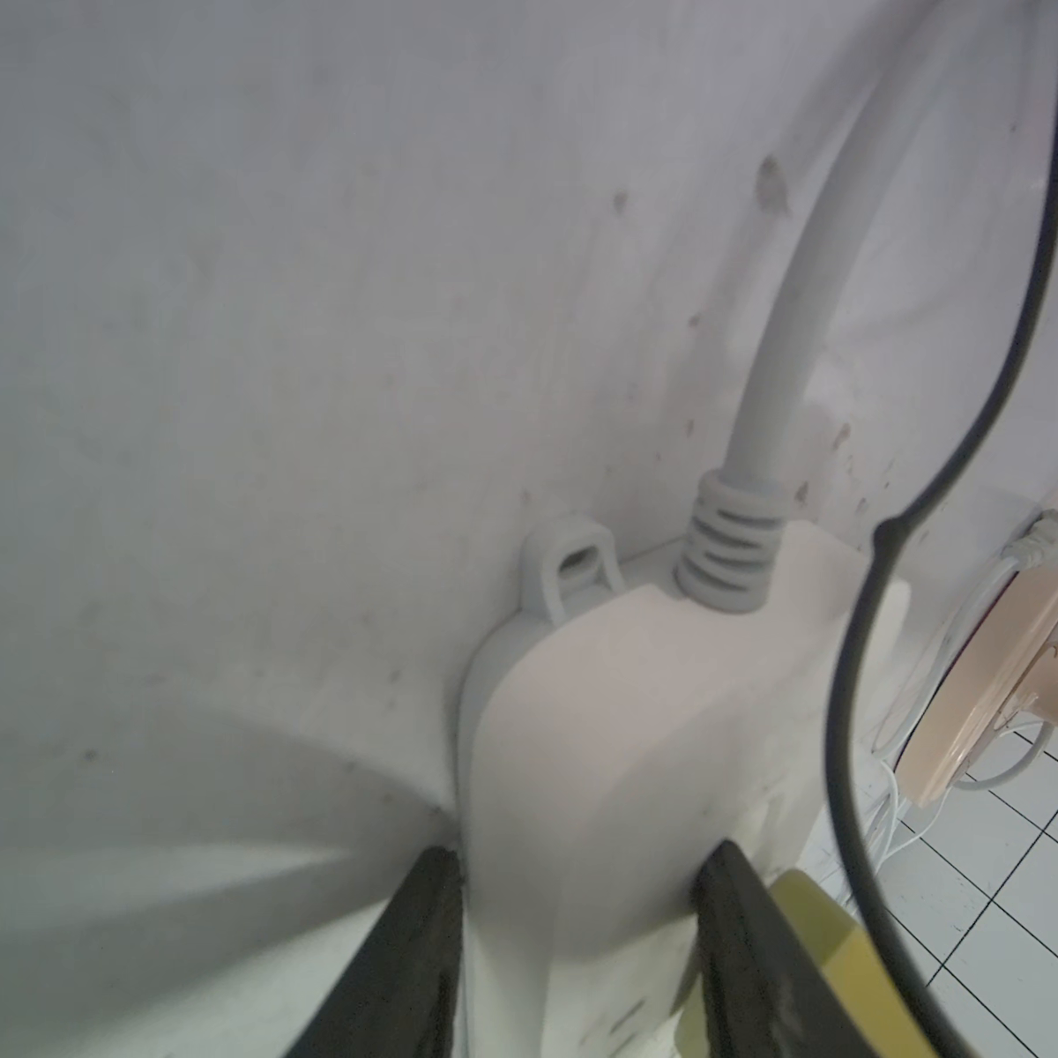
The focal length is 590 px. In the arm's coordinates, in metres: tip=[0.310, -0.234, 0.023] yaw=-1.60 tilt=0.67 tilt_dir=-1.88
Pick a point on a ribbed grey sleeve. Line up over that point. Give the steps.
Ribbed grey sleeve: at (728, 551)
Where the gripper would land: (511, 817)
Offset right in the picture ≈ 0.026 m
Offset up in the picture ≈ 0.051 m
Picture right, in the arm's axes = (cos(yaw), sin(yaw)) = (cos(-1.60), sin(-1.60)) = (-0.029, -1.000)
Picture up, in the arm's axes = (-sin(yaw), cos(yaw)) = (1.000, -0.029)
Move = offset right × picture right + offset up × picture up = 0.026 × (-0.029, -1.000) + 0.051 × (1.000, -0.029) = (0.050, -0.027) m
Target = tip + move = (0.310, -0.234) + (0.050, -0.027) = (0.360, -0.261) m
Distance to move = √(0.050² + (-0.027)²) = 0.057 m
Lined up already (within 0.02 m)? 0.057 ≥ 0.02, so no
